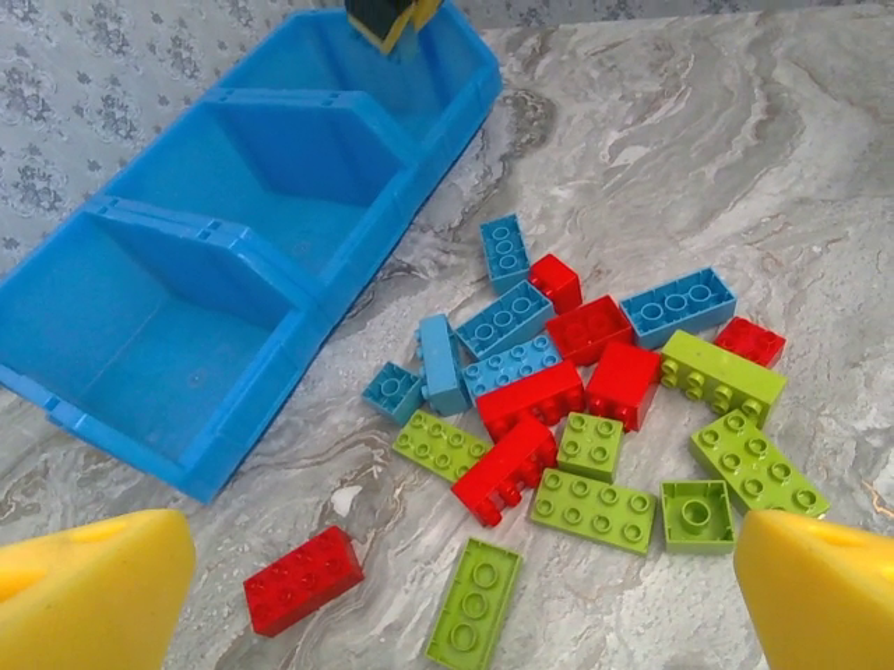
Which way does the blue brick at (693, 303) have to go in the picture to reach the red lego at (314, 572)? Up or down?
Down.
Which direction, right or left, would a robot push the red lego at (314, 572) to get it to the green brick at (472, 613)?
Right.
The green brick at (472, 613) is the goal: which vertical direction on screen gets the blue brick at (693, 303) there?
Down.
